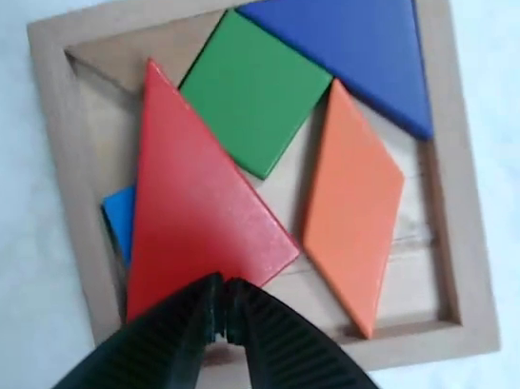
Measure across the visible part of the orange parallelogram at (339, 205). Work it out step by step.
Real size ≈ 2.8 cm
Opposite edges: (306, 199), (397, 218)
Size in pixels = sqrt((397 - 306)^2 + (218 - 199)^2) = 93 px
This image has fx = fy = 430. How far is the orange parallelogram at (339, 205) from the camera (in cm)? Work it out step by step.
Depth = focal length * real size / size in pixels = 430 * 2.8 / 93 = 12.9 cm
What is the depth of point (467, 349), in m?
0.133
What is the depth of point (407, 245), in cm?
13.9
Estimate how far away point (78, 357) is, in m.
0.149
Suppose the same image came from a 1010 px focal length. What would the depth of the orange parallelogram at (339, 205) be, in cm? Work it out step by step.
Depth = focal length * real size / size in pixels = 1010 * 2.8 / 93 = 30.4 cm
